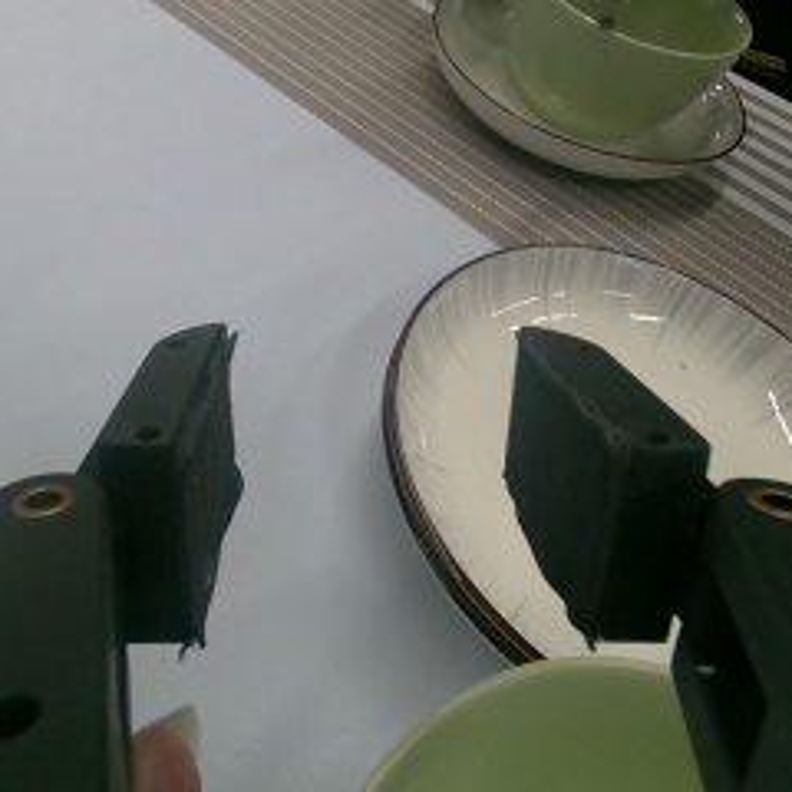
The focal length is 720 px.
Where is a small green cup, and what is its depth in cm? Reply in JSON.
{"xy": [615, 57], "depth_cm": 32.8}
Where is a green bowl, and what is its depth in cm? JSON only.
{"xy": [585, 721], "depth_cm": 13.4}
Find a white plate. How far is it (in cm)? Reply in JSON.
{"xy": [780, 420], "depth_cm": 26.5}
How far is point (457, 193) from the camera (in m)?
0.346
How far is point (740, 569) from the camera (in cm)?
6.5
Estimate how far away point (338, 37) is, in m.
0.412
